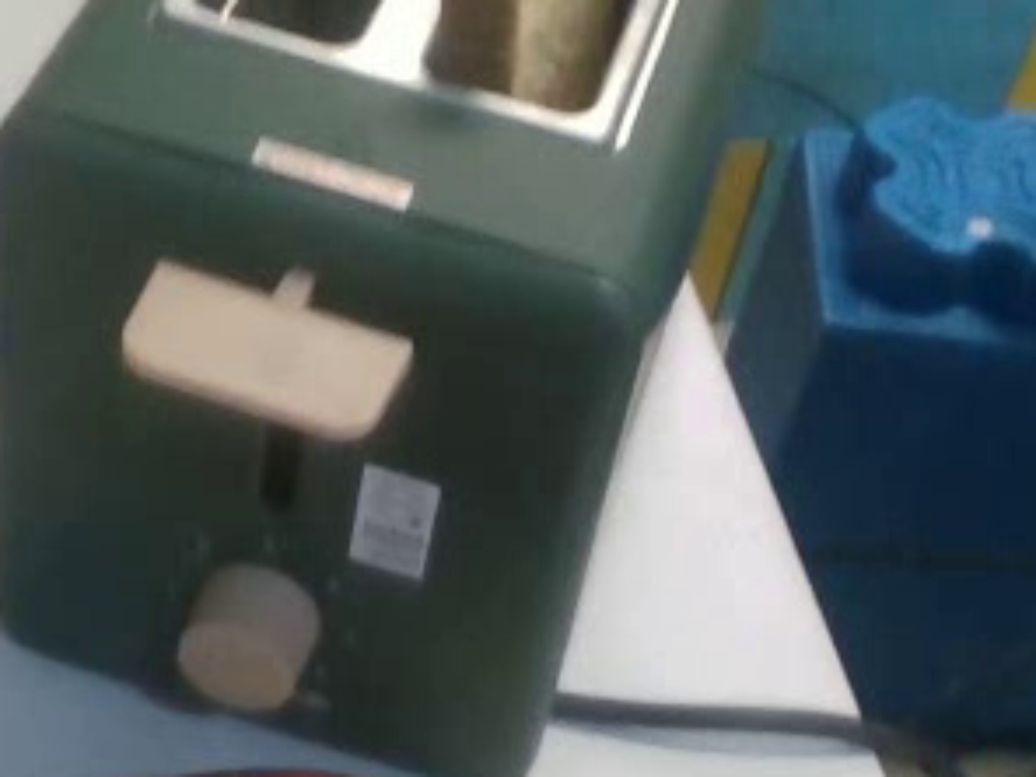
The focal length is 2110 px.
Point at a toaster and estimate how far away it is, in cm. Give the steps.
Position in the image: (334, 302)
Edges: (4, 126), (655, 329)
Apparent size = √((655 − 4)² + (329 − 126)²) = 682 px
Physical size ≈ 12.5 cm
Distance = focal length × physical size ÷ apparent size = 2110 × 12.5 ÷ 682 = 38.7 cm
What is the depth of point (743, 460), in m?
0.583
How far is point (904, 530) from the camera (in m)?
1.096
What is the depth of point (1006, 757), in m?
1.206
